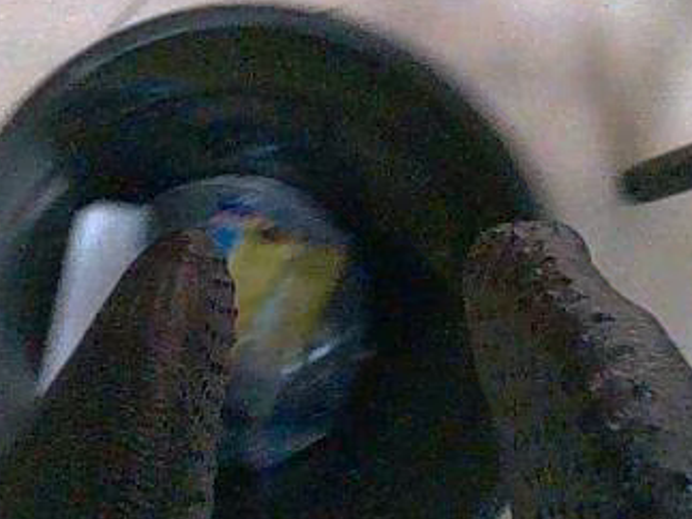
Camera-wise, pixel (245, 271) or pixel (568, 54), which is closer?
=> pixel (245, 271)
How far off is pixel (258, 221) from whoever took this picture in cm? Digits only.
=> 54.2
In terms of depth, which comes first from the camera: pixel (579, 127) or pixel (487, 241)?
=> pixel (487, 241)
